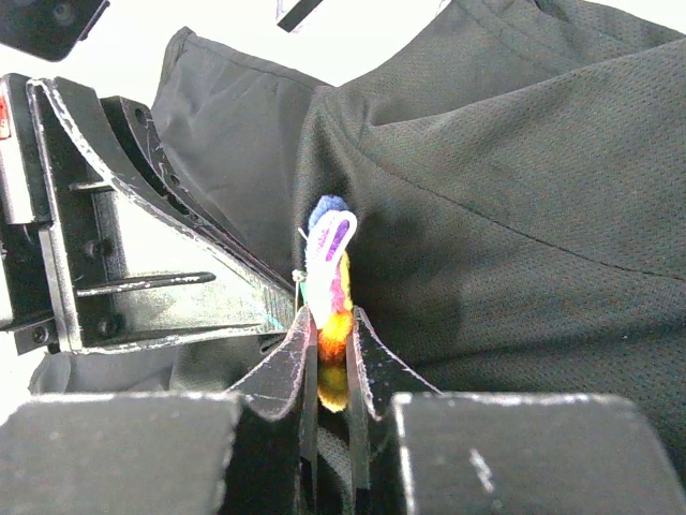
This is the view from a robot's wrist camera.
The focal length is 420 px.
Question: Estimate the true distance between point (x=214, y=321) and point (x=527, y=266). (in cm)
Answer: From point (x=214, y=321) to point (x=527, y=266) it is 10.9 cm.

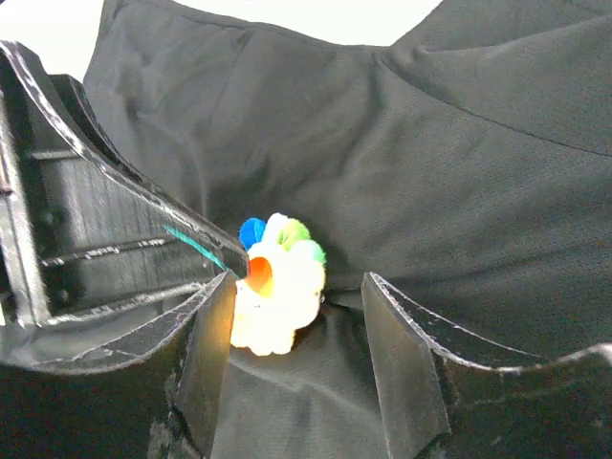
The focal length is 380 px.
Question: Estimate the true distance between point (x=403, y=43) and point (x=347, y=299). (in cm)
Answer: From point (x=403, y=43) to point (x=347, y=299) it is 12.8 cm.

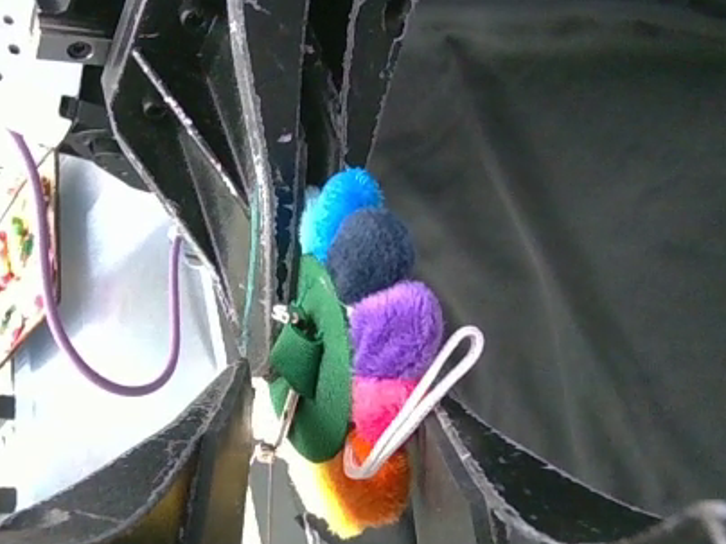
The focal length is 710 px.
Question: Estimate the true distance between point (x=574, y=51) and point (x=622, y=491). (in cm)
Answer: From point (x=574, y=51) to point (x=622, y=491) it is 20.2 cm.

